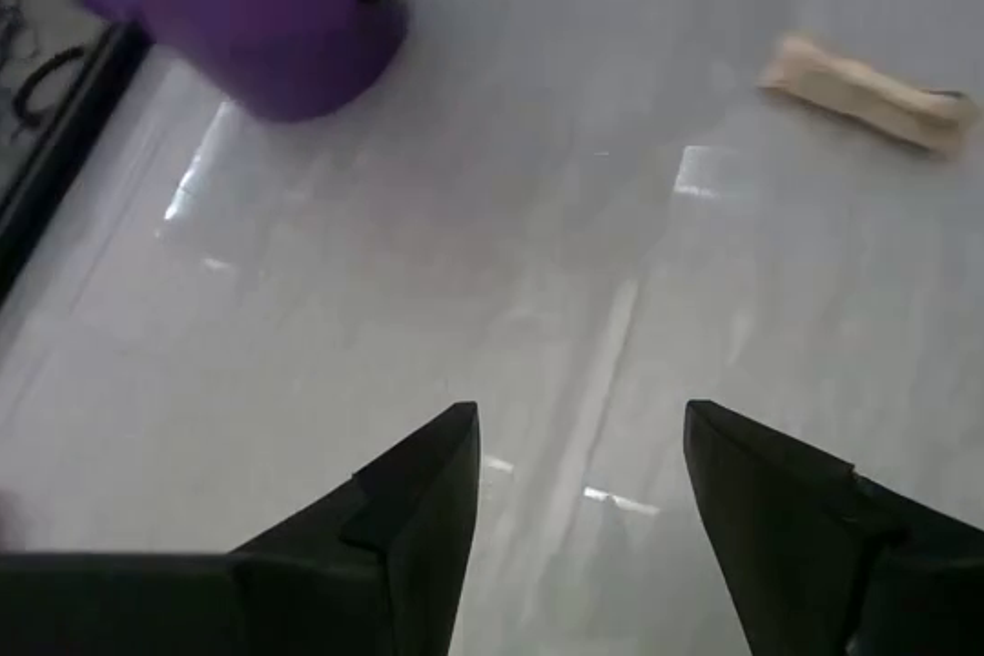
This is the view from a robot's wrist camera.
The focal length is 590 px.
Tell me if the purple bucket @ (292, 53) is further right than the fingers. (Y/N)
N.
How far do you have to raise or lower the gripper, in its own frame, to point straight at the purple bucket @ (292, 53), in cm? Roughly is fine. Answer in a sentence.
It's 8 cm up in the gripper's frame.
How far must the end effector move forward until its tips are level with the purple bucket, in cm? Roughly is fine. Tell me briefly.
The purple bucket: 19 cm.
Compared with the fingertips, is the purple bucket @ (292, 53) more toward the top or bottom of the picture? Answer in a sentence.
The purple bucket @ (292, 53) is nearer the top of the picture than the fingertips.
